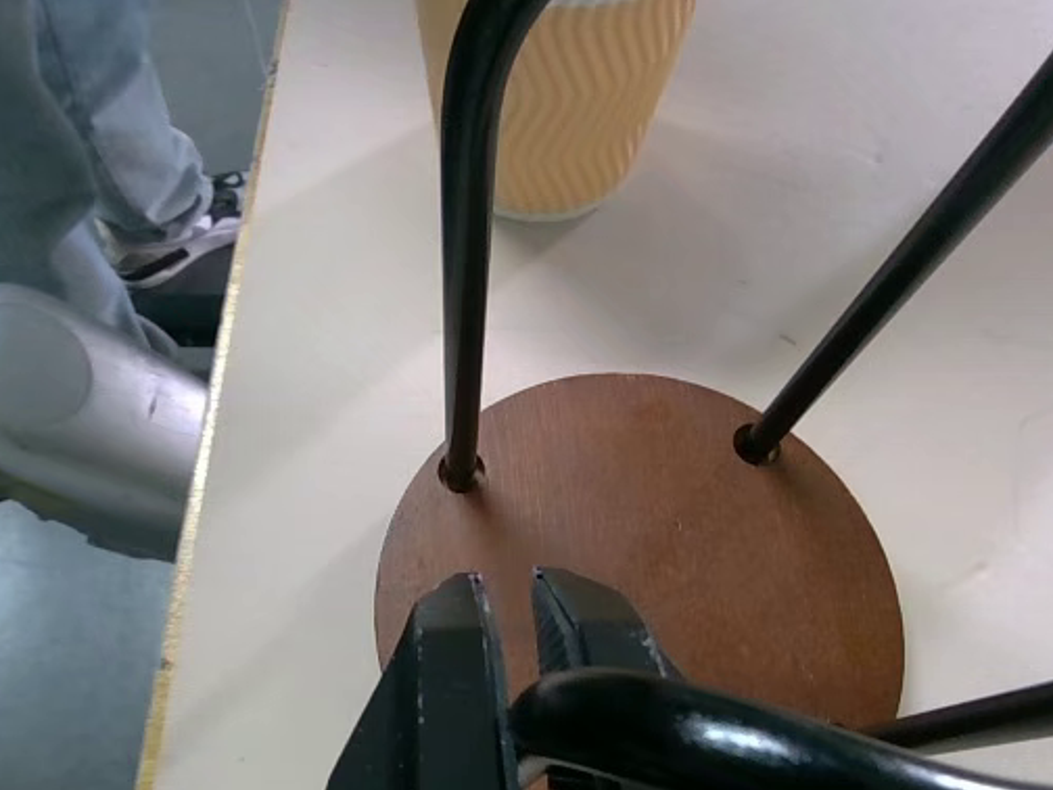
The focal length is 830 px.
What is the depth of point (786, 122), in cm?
23.2
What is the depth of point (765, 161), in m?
0.23
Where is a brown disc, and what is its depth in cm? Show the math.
Position in the image: (659, 527)
Edges: (395, 514), (888, 566)
Apparent size = sqrt((888 - 395)**2 + (566 - 514)**2) = 496 px
Real size ~ 10.4 cm
Distance = focal length * real size / apparent size = 830 * 10.4 / 496 = 17.4 cm
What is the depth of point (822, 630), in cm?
16.5
